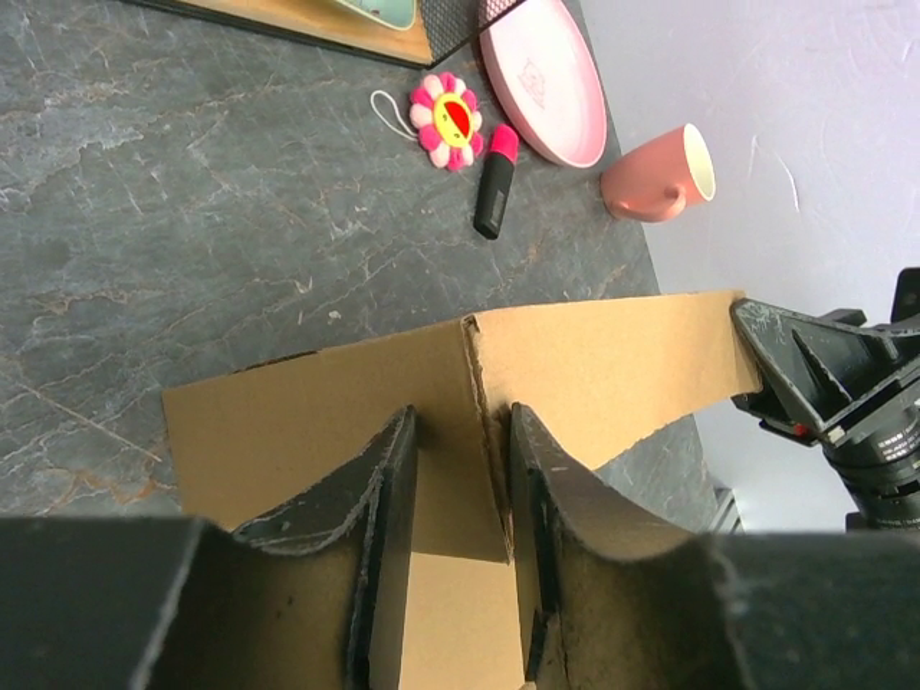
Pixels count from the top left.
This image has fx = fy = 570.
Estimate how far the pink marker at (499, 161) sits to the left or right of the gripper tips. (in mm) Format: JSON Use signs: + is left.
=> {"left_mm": -28}
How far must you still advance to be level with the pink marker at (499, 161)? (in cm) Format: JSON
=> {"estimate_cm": 32.9}
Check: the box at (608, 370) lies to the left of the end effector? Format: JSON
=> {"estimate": false}
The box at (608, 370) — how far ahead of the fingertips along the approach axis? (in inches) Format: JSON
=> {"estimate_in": 1.3}
